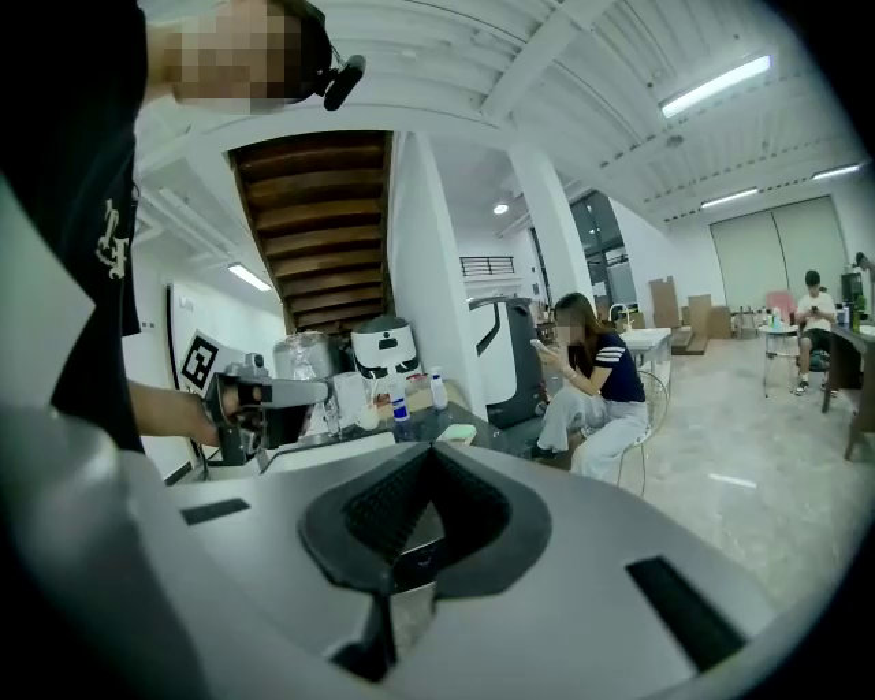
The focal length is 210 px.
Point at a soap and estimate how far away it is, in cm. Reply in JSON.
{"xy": [458, 434], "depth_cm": 53.9}
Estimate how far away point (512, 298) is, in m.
1.591
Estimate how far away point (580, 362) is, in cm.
101.7
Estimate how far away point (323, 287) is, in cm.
215.0
